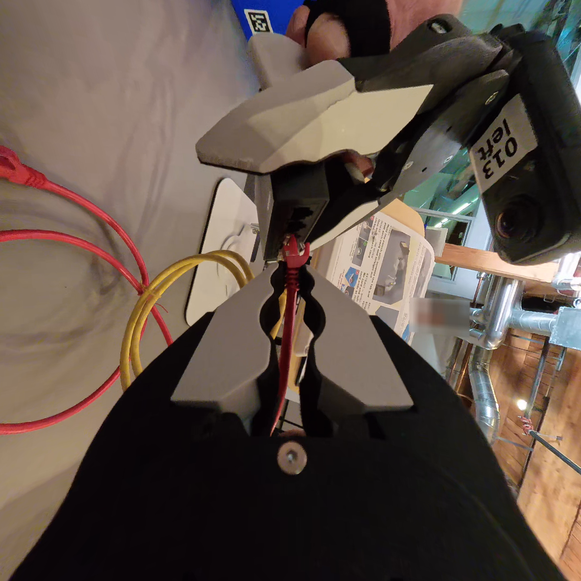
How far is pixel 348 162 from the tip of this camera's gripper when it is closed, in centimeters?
8.4

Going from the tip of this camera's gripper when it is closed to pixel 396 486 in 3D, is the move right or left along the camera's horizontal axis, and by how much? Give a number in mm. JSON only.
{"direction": "right", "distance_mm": 19}

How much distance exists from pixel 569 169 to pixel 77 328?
1.072 ft

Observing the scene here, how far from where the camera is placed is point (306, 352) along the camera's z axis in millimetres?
329

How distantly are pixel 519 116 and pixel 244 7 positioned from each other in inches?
12.94

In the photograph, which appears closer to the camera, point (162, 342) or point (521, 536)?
point (521, 536)

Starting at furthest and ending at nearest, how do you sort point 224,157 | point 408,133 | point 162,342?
point 162,342, point 408,133, point 224,157

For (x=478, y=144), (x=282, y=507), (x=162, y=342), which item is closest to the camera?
(x=282, y=507)

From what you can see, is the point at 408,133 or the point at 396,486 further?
the point at 408,133

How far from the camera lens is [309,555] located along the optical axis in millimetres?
38

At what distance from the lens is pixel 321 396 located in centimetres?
7.1

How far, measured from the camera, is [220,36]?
276mm

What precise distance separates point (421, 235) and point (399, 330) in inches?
7.23

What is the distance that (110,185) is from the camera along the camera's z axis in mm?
203

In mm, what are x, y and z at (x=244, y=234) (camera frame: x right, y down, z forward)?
(-82, -101, 438)

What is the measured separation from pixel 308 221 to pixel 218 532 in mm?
116

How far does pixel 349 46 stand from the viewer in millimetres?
93

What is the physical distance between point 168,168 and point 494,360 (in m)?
4.530

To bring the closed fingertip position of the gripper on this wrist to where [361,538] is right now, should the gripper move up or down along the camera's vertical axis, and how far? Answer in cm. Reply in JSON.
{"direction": "down", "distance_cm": 5.5}

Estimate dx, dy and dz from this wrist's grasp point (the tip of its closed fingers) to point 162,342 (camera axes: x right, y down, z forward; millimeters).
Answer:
(-166, 81, 161)

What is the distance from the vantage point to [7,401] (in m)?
0.172

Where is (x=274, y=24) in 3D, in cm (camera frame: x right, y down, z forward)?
(-1.9, -30.9, 28.4)

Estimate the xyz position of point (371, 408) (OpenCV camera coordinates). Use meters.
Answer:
(0.021, 0.031, 0.063)

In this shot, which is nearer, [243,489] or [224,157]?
[243,489]

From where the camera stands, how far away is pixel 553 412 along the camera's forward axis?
2.318 m

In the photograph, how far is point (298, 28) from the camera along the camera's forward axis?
0.116m

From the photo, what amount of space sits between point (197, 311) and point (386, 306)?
1.042ft
